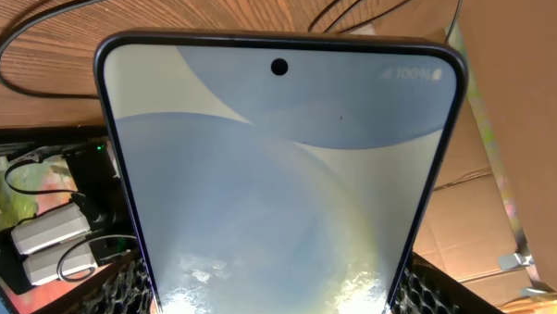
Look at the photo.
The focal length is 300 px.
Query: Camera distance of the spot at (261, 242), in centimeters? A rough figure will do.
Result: 8
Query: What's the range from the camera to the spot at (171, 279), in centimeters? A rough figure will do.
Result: 9
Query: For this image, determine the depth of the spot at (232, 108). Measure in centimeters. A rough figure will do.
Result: 6
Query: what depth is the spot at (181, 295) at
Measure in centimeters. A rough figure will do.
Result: 9
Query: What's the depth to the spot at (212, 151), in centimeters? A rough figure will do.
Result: 7
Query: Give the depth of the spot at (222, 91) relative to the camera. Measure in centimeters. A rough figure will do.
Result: 6
